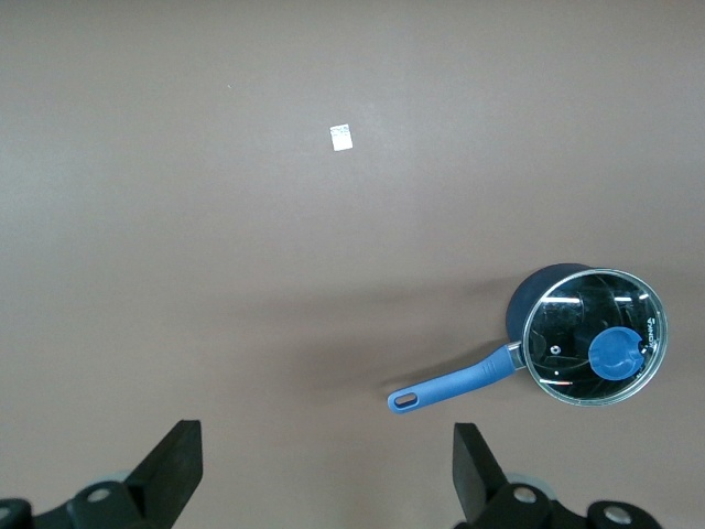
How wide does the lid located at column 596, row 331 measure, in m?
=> 0.170 meters
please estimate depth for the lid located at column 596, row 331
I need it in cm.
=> 48.9 centimeters
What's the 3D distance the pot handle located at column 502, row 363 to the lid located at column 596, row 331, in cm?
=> 11.1 centimeters
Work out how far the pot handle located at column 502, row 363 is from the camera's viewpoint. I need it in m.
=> 0.515 meters
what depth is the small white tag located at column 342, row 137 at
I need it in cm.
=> 55.6 centimeters
